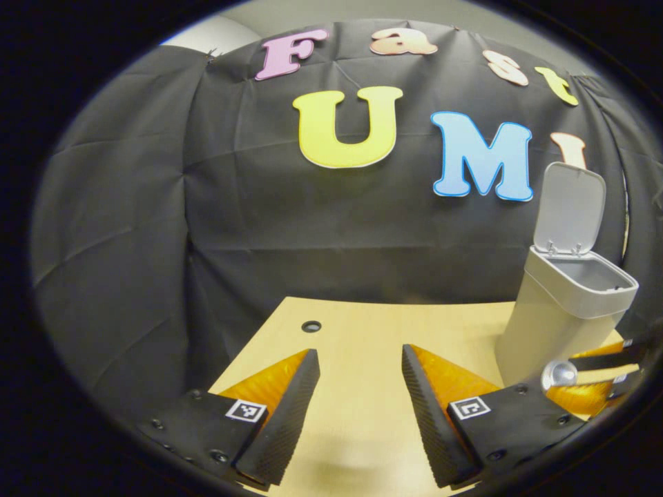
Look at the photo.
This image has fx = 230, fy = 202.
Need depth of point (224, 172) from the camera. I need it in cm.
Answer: 67.8 centimeters.
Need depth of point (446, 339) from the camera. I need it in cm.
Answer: 46.2 centimeters.
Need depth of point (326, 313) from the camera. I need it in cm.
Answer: 64.3 centimeters.
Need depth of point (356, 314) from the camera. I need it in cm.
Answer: 62.6 centimeters.
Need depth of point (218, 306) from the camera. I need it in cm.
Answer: 88.4 centimeters.
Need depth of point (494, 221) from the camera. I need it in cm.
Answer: 51.9 centimeters.
